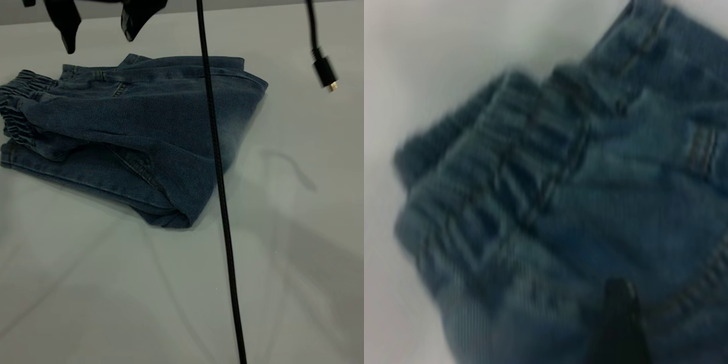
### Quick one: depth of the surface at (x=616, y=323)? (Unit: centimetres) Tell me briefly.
9.9cm or so.

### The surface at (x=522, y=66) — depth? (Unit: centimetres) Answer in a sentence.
It's roughly 25.5cm from the lens.

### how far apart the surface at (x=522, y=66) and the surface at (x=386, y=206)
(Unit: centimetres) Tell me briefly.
Roughly 10.7cm in a straight line.

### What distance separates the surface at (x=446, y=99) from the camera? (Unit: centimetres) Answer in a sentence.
The surface at (x=446, y=99) sits about 25.9cm away.

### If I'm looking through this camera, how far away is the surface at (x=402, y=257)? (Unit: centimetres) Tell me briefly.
About 25.3cm.

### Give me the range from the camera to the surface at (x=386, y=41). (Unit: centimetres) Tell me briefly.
Estimated at 26.9cm.

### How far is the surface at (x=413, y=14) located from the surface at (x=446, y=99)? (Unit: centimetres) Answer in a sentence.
My estimate is 5.4cm.

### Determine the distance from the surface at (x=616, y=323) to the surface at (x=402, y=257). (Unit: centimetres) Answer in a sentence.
It comes to 18.0cm.

